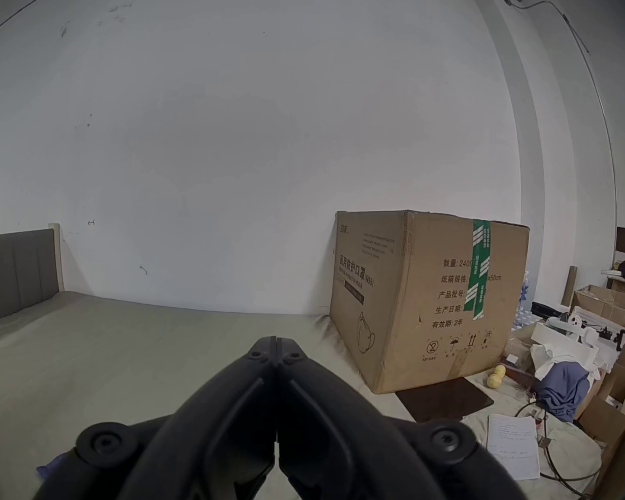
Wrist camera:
What's the camera depth reading for the spot at (97, 81)? Report lengths in centimeters. 77.1
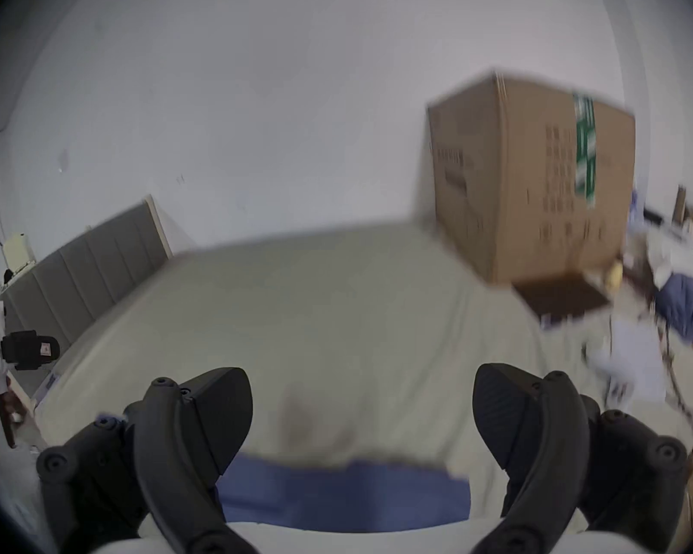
What's the camera depth reading for the spot at (309, 138)? Report lengths in centimeters. 93.7
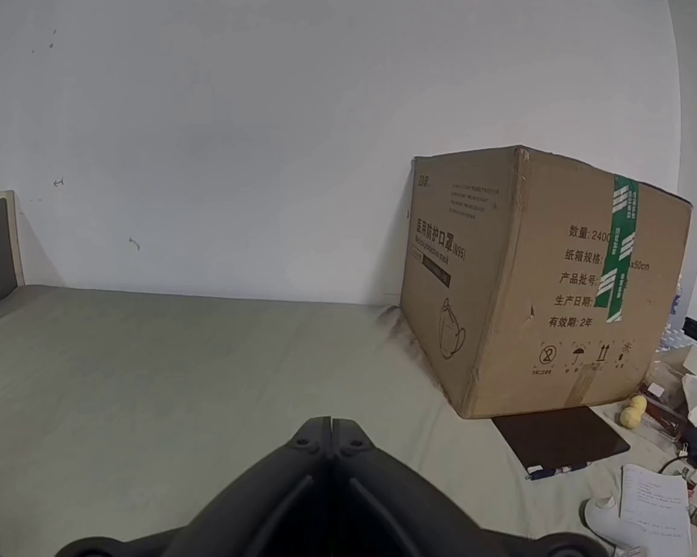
What's the camera depth reading for the spot at (241, 216)? Report lengths in centimeters. 104.4
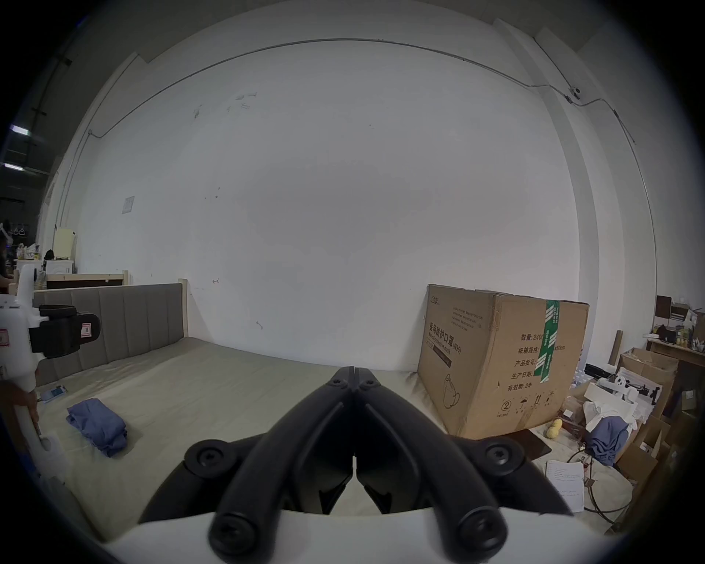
What's the camera depth reading for the spot at (202, 173)? Report lengths in centimeters. 109.3
